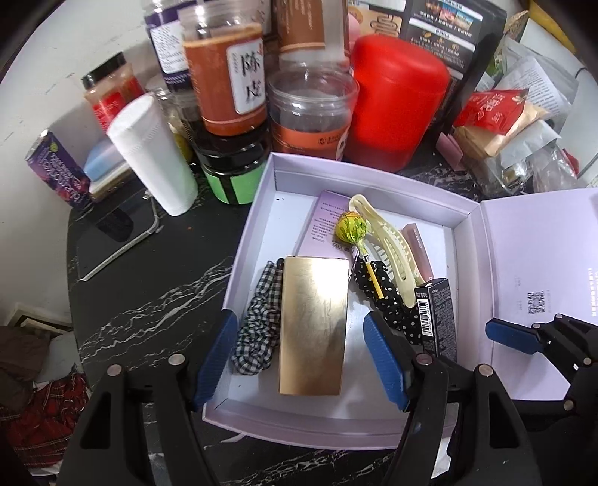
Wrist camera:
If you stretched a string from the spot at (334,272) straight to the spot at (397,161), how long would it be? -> About 0.171 meters
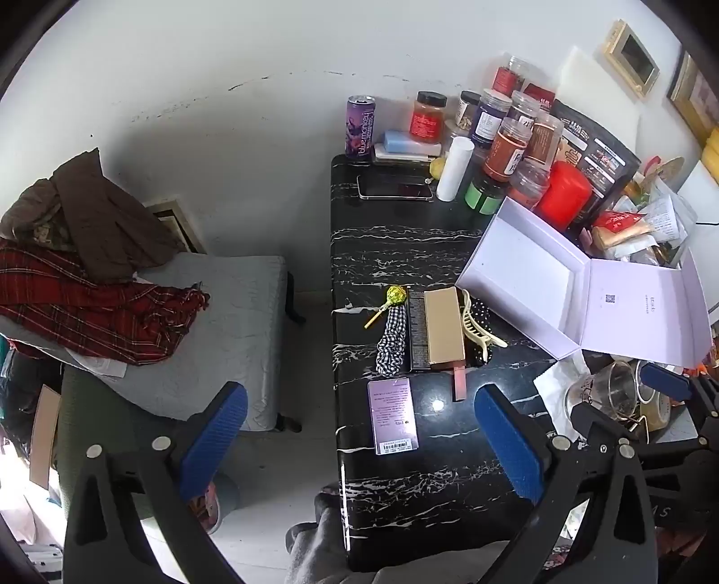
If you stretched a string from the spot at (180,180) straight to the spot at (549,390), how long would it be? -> About 0.913 meters
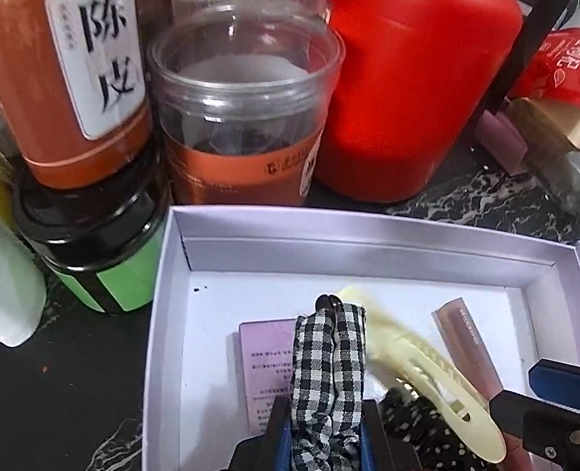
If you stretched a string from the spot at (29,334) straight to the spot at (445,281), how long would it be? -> About 0.248 meters
